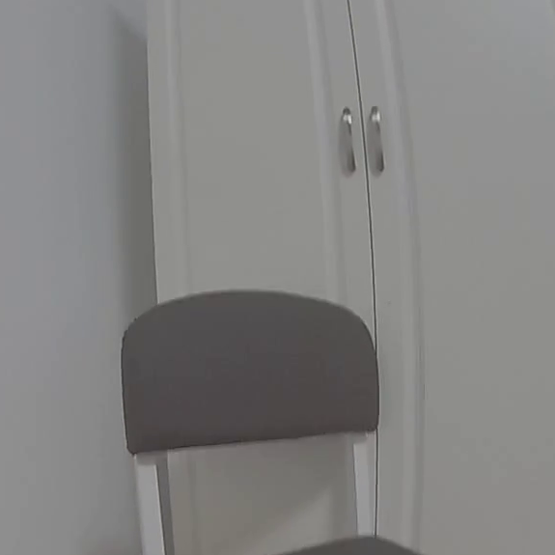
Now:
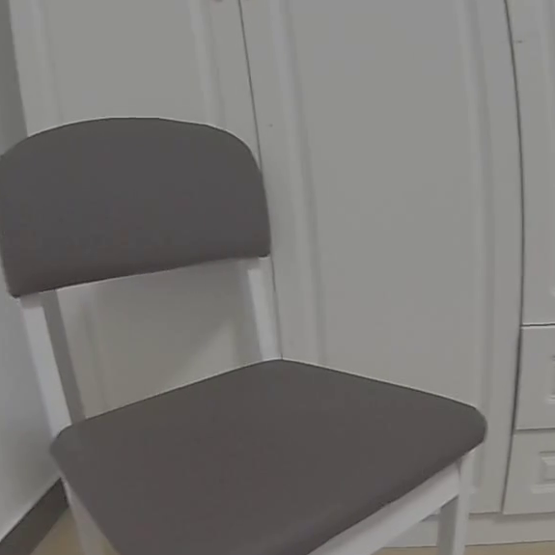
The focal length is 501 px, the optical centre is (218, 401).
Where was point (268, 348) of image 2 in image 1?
[364, 523]
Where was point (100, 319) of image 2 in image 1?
[203, 469]
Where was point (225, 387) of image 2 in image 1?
out of view
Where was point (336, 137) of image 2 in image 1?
[451, 321]
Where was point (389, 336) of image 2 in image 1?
[485, 519]
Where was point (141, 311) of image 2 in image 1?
[244, 466]
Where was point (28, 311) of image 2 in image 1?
[142, 466]
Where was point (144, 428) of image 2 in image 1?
out of view
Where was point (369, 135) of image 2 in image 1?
[483, 322]
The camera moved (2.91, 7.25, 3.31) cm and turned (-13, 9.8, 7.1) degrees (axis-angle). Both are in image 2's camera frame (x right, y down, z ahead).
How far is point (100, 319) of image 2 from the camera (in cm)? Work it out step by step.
Same point in image 1: (203, 469)
Lens distortion: small
Corrected for the turn = (203, 469) rotated by (13, -9.8, -7.1) degrees = (118, 362)
Disparity in y = 362 - 319 = 43 px
Pixels from centre = 362 - 401 = -39 px
Depth = (focal length × move down - pixels from centre × move ahead) / disparity = (501 × 7.25 - (-39) × 3.31) / 43 = (3632.25 - (-129.09)) / 43 = 3761.34 / 43 = 87.5 cm
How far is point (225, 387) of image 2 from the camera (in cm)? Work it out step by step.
Same point in image 1: out of view, so can't triangulate
Depth by eye ≈ 66.2 cm
